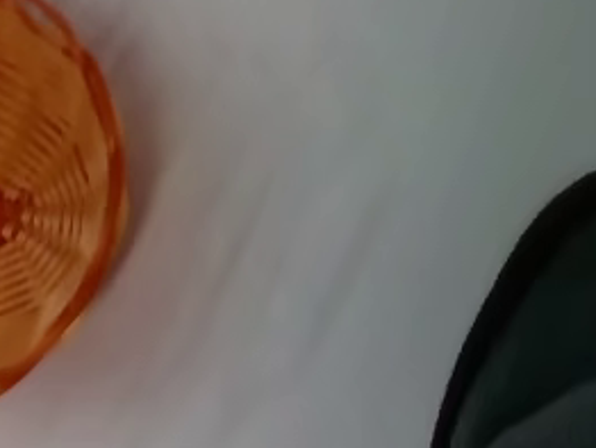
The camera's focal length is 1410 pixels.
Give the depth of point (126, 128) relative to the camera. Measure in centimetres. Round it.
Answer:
37 centimetres
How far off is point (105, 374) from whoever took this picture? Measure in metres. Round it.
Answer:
0.38 metres
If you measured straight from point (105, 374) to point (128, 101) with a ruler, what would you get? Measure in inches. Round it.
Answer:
3 inches
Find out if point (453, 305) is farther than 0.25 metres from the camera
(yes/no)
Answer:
yes
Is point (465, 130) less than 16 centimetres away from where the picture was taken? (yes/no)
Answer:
no
